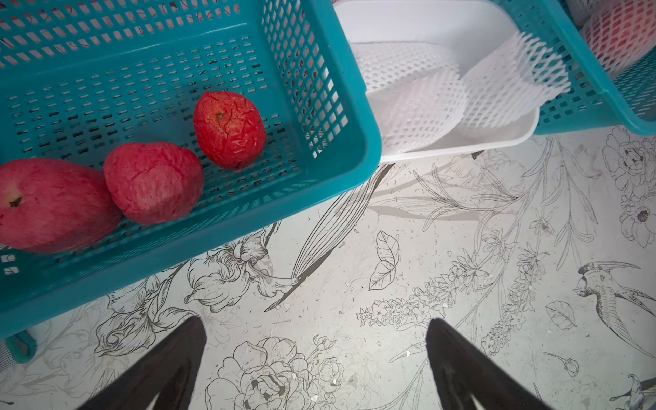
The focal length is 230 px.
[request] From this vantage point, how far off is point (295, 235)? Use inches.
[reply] 10.2 inches.
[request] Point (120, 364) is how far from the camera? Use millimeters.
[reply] 218 millimeters.
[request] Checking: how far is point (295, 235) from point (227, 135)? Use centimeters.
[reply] 12.0 centimeters.
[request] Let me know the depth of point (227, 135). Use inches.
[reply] 7.8 inches.
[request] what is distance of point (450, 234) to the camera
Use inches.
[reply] 11.4 inches.
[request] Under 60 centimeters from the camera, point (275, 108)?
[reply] Yes.
